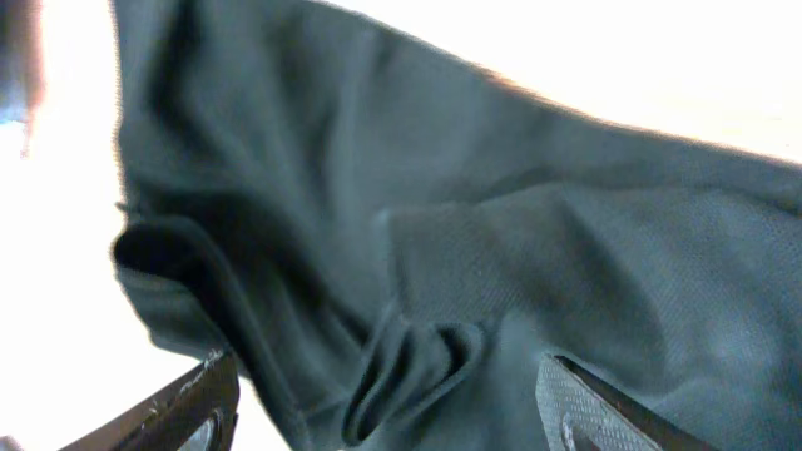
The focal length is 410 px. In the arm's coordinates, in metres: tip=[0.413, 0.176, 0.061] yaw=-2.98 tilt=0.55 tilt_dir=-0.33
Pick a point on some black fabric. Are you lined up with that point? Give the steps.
Black fabric: at (510, 268)
Going straight down, the gripper lands at: (456, 315)
Offset right in the image ≈ 0.014 m
Offset up in the image ≈ 0.015 m
Image right, in the arm's axes = (cos(yaw), sin(yaw)) = (cos(-2.98), sin(-2.98)) = (-0.987, -0.161)
Image up, in the arm's axes = (-sin(yaw), cos(yaw)) = (0.161, -0.987)
Move = offset right · image right + offset up · image up = 0.014 · (-0.987, -0.161) + 0.015 · (0.161, -0.987) = (-0.011, -0.017) m
Goal = tip + move = (0.413, 0.176) + (-0.011, -0.017) = (0.402, 0.159) m
Distance to move = √((-0.011)² + (-0.017)²) = 0.02025 m
Lined up (within 0.02 m)? 0.02025 ≥ 0.02, so no
